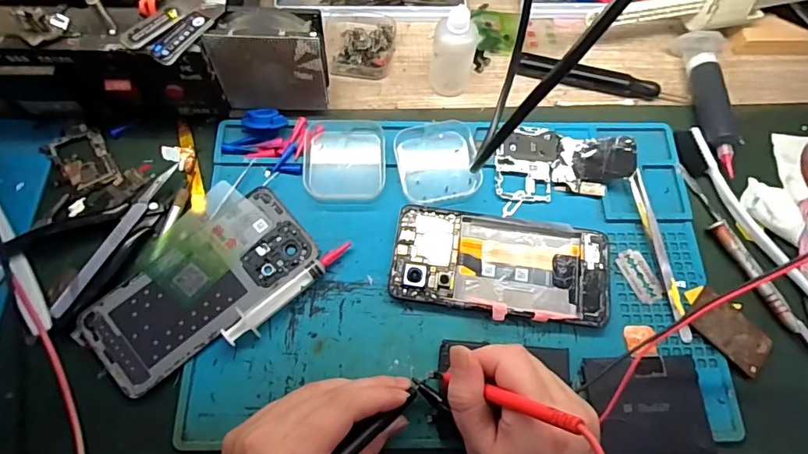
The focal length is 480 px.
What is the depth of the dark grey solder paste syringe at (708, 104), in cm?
40.7
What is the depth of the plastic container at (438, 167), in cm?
37.9
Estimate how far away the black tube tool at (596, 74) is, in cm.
42.0
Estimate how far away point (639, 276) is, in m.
0.360
